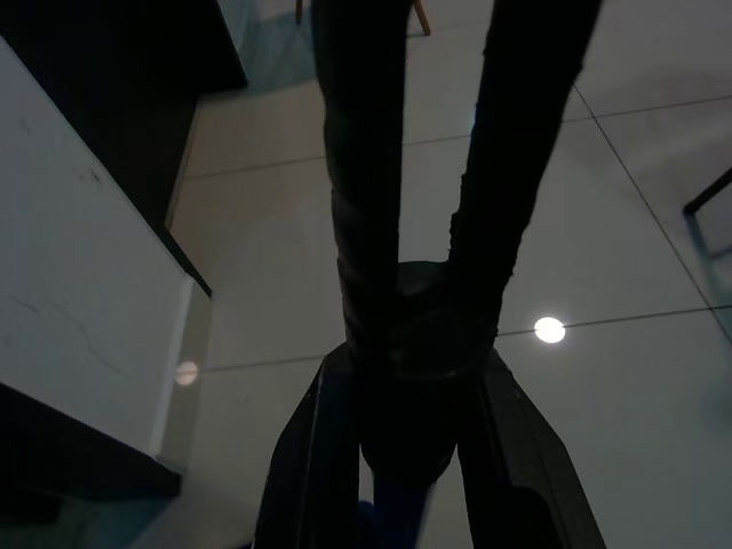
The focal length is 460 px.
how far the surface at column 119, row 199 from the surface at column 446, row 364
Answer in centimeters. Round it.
Approximately 71 centimeters
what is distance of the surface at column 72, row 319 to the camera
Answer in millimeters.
Approximately 532 millimeters
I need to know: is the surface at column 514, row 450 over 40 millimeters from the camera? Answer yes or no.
Yes
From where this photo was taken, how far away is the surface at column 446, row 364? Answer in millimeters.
Approximately 67 millimeters
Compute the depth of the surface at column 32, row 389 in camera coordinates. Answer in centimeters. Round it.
Approximately 46 centimeters
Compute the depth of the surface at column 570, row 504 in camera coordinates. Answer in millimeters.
Approximately 63 millimeters
